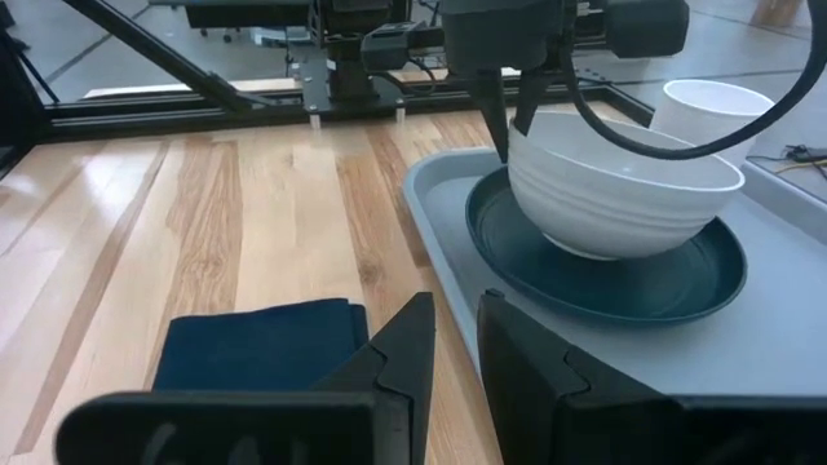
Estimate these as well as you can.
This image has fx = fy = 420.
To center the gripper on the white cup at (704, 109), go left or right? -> Right.
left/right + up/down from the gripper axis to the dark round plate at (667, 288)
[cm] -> Right 16.6 centimeters; down 8.3 centimeters.
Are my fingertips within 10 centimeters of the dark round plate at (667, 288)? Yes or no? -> No.
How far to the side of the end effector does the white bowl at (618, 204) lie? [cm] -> Right 10.9 centimeters.
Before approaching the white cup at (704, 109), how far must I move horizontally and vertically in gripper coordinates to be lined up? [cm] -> Right 22.8 centimeters; up 3.2 centimeters.
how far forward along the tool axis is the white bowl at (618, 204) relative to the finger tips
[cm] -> 14.3 centimeters.
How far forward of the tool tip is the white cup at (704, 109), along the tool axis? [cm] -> 26.5 centimeters.
